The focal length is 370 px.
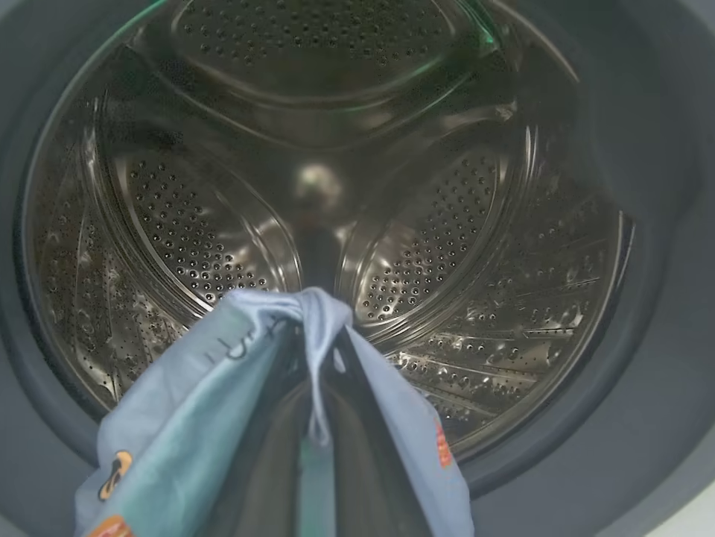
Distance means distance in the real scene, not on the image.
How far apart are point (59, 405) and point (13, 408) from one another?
0.033 meters

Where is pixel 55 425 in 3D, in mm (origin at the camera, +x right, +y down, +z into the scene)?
(-154, 81, 172)

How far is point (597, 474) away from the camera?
0.197 metres

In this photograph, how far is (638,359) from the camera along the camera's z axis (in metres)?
0.192

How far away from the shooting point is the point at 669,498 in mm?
163

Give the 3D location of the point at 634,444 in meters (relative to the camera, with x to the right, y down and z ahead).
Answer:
(0.133, 0.085, 0.184)

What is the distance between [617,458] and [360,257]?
289 millimetres

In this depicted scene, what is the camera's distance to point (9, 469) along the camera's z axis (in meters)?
0.134

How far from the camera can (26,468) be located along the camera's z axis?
0.143 metres

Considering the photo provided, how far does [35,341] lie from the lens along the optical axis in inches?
6.75

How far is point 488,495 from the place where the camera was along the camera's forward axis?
0.237m

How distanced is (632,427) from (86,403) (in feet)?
0.950

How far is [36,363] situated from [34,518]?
2.85 inches

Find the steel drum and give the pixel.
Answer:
(327, 187)

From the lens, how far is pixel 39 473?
0.149m
